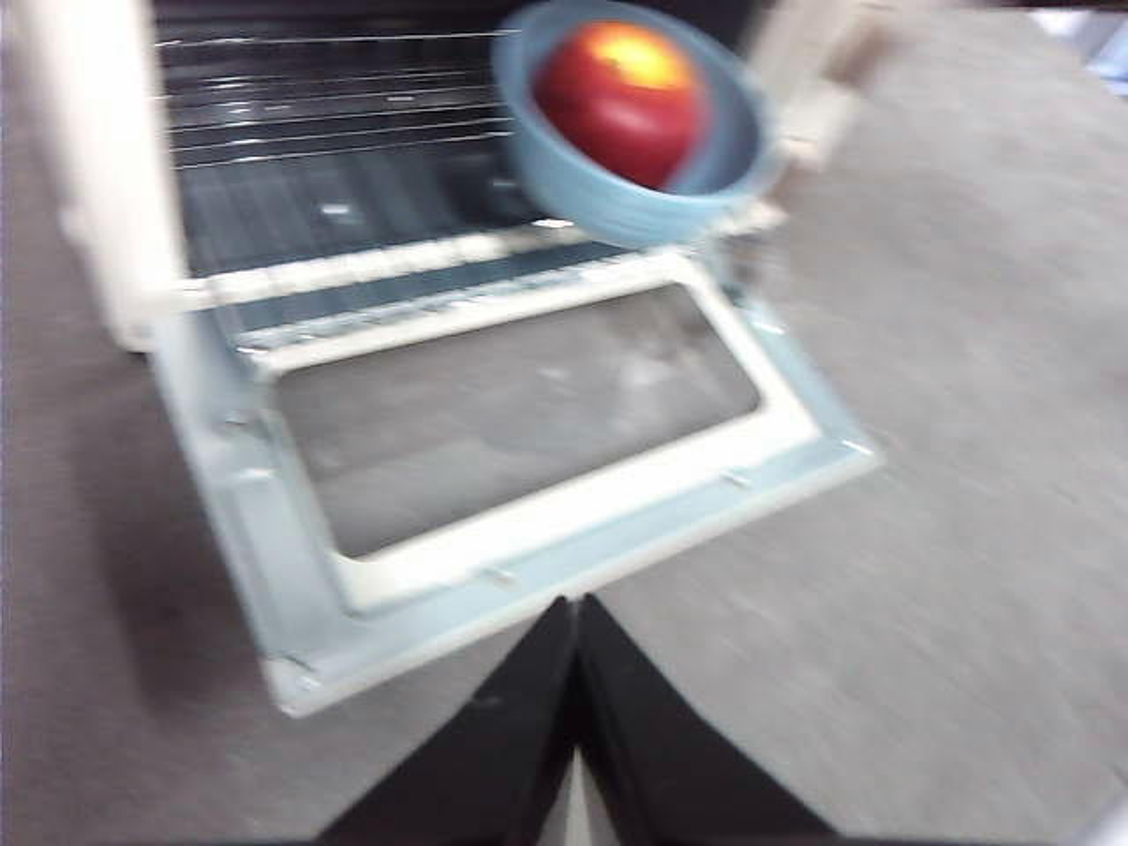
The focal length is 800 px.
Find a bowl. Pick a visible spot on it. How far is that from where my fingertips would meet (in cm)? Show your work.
Where the fingertips would meet: at (583, 616), depth ~ 12.3 cm
Bowl: at (600, 196), depth ~ 33.1 cm
Ahead = object depth - fingertip depth = 33.1 - 12.3 = 20.8 cm
Right of the fingertips ~ 0.8 cm
Down from the fingertips ~ -12.4 cm
Total distance = sqrt(ahead**2 + right**2 + down**2) = sqrt(20.8**2 + 0.8**2 + (-12.4)**2) = 24.2 cm
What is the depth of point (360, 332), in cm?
35.7
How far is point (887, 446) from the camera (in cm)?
46.6
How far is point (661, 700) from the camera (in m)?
0.086
